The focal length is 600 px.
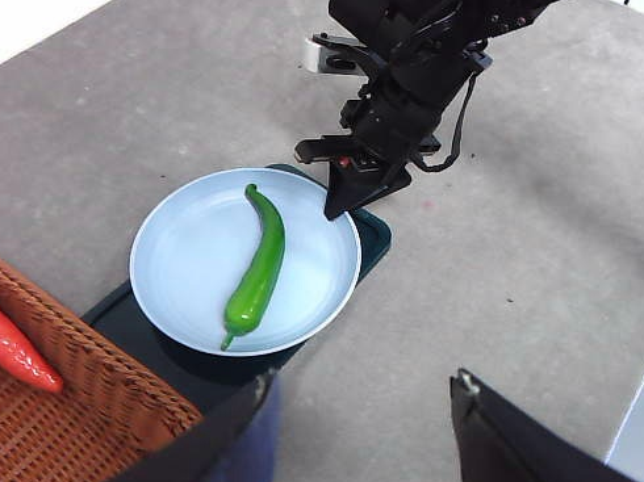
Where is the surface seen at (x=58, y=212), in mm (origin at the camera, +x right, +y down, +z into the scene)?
(-256, -27, 610)

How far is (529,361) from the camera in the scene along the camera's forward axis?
1.616 feet

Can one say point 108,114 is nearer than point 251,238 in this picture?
No

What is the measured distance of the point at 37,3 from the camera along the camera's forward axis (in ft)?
2.45

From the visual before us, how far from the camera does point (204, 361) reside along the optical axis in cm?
50.2

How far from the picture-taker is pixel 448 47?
1.383 ft

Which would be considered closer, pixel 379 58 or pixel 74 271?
pixel 379 58

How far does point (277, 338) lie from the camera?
505 mm

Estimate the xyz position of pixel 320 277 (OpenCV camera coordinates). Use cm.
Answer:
(-0.2, 3.4, 54.7)

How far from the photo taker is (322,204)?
0.59 m

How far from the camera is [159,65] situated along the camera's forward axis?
74.2 centimetres

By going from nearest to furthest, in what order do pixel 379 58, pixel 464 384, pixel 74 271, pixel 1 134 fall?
1. pixel 464 384
2. pixel 379 58
3. pixel 74 271
4. pixel 1 134

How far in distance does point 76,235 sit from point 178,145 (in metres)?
0.14

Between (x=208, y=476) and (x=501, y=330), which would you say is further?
(x=501, y=330)

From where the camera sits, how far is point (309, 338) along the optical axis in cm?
51.5

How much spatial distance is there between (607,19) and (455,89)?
1.529 ft

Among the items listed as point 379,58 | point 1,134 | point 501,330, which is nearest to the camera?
point 379,58

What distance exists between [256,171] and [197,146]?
9.1 centimetres

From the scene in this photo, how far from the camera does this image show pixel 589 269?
21.55 inches

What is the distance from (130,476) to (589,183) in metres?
0.62

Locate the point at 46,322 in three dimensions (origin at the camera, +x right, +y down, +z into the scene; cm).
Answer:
(-20.9, 6.3, 47.2)

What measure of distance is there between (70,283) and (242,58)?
34.7cm

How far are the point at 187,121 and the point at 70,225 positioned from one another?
0.565ft
